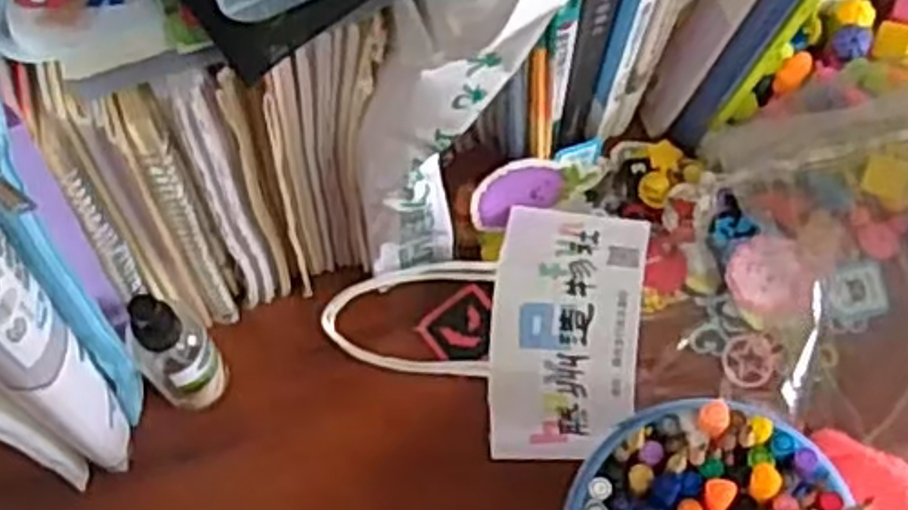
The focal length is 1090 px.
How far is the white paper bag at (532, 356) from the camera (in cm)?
60.8
